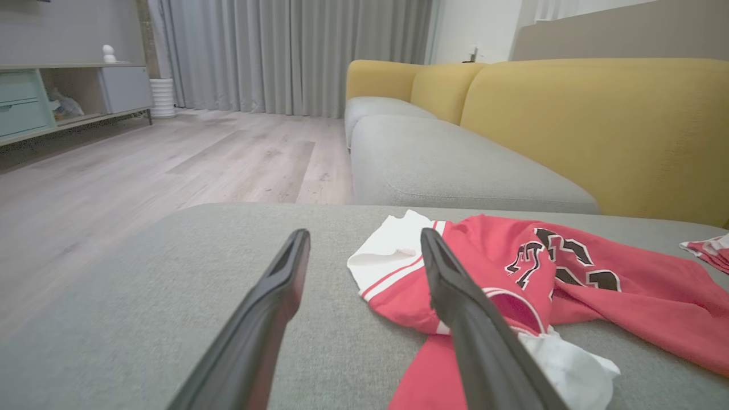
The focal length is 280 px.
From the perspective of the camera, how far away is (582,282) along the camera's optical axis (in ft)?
0.857

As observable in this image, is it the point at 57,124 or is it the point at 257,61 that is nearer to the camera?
the point at 57,124

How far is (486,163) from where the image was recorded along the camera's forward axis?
72.2 cm

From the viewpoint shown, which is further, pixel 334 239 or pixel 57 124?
pixel 57 124

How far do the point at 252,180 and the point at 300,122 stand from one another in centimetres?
175.8

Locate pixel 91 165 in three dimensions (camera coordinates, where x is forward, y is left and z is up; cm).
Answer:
(142.6, 145.7, 27.6)

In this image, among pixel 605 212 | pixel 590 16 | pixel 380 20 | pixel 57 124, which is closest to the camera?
pixel 605 212

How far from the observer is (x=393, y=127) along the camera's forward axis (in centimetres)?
112.5

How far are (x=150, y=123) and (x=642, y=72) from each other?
120.45 inches

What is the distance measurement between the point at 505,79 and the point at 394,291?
1.282 meters

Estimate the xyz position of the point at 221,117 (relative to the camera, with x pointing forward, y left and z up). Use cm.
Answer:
(288.4, 148.9, 105.3)

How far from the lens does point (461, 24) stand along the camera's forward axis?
2285 mm

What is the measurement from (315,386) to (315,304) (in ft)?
0.222

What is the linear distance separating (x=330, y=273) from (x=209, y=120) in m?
2.988

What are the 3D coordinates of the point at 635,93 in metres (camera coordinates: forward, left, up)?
(0.631, -0.650, 0.297)

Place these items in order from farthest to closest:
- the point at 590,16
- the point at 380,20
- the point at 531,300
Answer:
the point at 380,20 > the point at 590,16 > the point at 531,300

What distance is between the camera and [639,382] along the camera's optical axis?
0.606 ft

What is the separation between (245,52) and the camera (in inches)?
120.00

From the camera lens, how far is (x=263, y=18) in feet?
9.597

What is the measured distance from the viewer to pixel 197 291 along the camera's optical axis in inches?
9.44

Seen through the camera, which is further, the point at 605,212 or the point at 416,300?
the point at 605,212

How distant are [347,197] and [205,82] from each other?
2.889 meters

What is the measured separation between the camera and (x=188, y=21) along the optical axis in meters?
2.856
